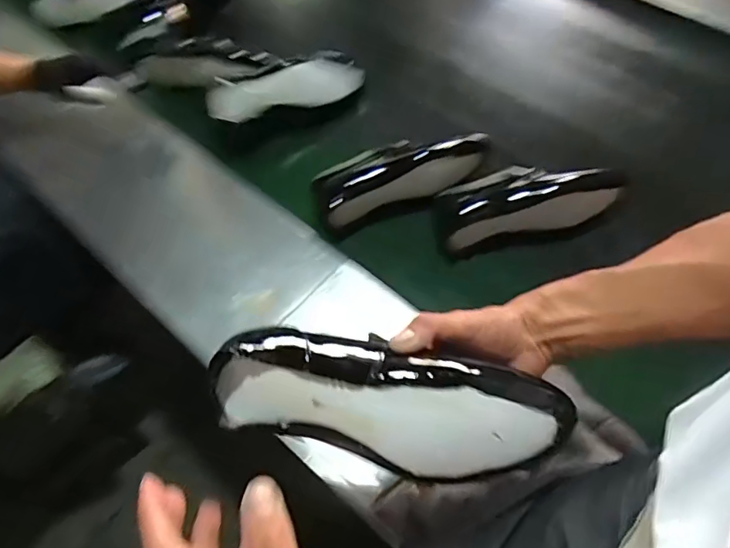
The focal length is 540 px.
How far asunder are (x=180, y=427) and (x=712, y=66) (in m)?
1.270

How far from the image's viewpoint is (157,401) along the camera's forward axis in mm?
1209

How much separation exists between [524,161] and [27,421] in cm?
105.7

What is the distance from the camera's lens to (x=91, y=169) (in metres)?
0.934

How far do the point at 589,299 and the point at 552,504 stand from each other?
16.7 cm

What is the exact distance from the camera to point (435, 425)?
0.388 metres

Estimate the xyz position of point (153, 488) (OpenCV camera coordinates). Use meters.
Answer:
(-0.128, 0.129, 0.329)

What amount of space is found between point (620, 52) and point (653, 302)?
74.2 centimetres

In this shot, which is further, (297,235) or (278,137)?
(278,137)

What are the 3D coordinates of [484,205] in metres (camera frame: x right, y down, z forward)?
(0.163, -0.093, 0.743)

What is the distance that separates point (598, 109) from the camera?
0.922 meters

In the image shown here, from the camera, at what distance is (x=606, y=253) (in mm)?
804

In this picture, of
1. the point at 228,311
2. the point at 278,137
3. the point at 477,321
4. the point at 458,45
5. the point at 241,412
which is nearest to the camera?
the point at 241,412

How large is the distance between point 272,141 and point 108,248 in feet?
1.013

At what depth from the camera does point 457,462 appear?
0.390 m

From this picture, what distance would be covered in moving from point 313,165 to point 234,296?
278 mm

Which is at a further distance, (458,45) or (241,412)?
(458,45)

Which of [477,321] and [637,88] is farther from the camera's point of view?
[637,88]

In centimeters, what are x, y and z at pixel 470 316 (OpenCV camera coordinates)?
(8.2, 3.3, 42.4)

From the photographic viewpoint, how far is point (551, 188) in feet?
2.406

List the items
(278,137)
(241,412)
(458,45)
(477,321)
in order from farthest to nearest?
(458,45)
(278,137)
(477,321)
(241,412)

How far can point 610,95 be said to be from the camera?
93.8 cm

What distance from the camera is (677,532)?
31.2 centimetres
